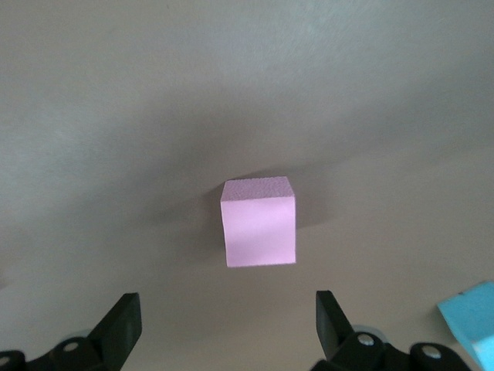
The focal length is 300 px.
If the arm picks up the light blue cube near column 467, row 312 and sets it down on the pink block near column 258, row 206, is its sideways motion in the image rightward? Answer: no
In this frame rotated by 180 degrees, is the pink block near column 258, row 206 to the left or right of the light blue cube near column 467, row 312? Answer: right
